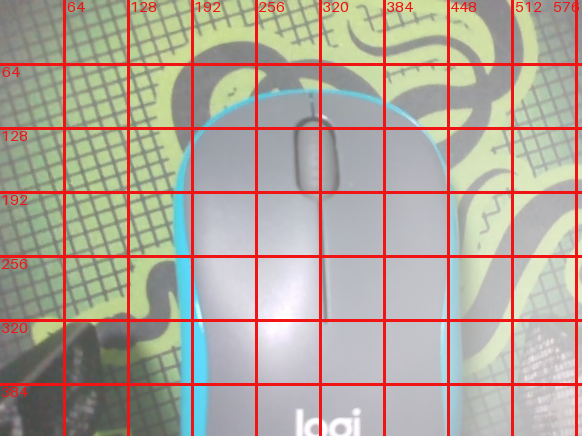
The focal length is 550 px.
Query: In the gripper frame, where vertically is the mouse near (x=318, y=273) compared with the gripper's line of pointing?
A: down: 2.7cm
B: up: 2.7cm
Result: B
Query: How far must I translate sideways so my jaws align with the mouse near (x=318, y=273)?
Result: right: 0.2cm
